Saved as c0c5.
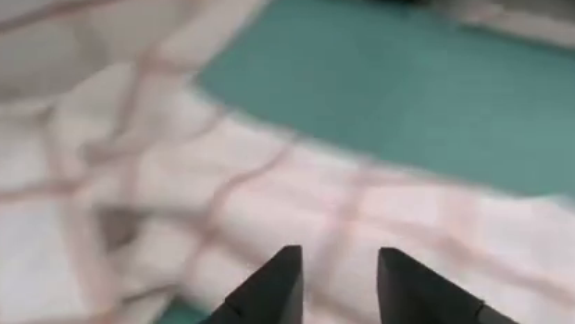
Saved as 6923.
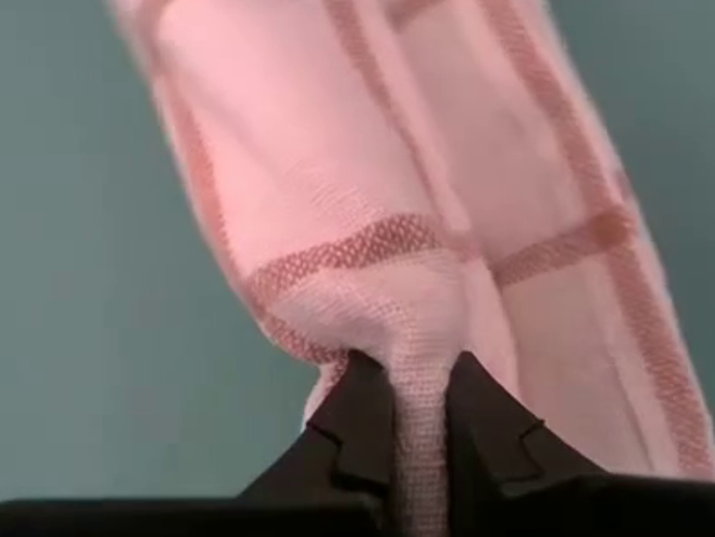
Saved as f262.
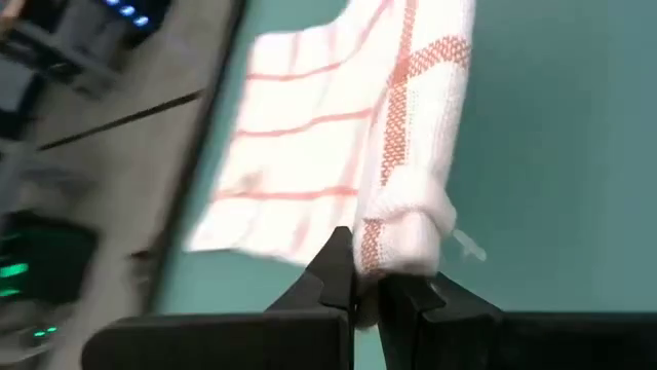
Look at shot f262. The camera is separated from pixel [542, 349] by 0.04 metres.
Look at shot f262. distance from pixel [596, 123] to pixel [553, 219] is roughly 0.06 metres
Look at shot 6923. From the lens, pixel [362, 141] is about 0.11 metres away.
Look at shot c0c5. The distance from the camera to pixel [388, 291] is 0.09 metres.
